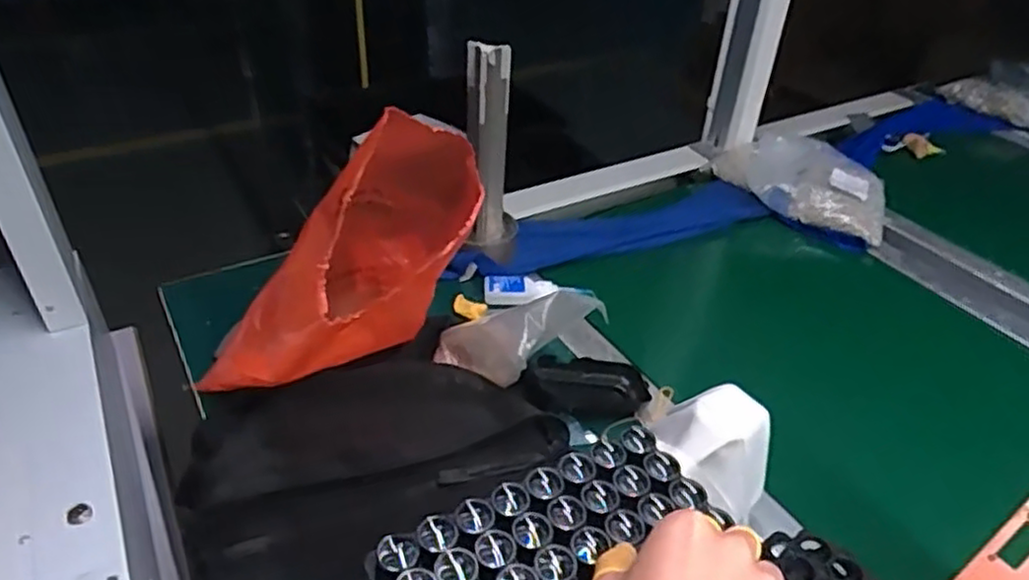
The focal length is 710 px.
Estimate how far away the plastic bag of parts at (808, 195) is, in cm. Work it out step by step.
Endpoints: (711, 160), (884, 216)
True span ≈ 25.8 cm
Apparent span = √((884 - 711)² + (216 - 160)²) = 182 px
Distance from the camera = focal length · true span / apparent span = 710 · 25.8 / 182 = 100.6 cm
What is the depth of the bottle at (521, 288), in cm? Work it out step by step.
Endpoints: (483, 290), (559, 289)
True span ≈ 8.5 cm
Apparent span = √((559 - 483)² + (290 - 289)²) = 76 px
Distance from the camera = focal length · true span / apparent span = 710 · 8.5 / 76 = 79.4 cm
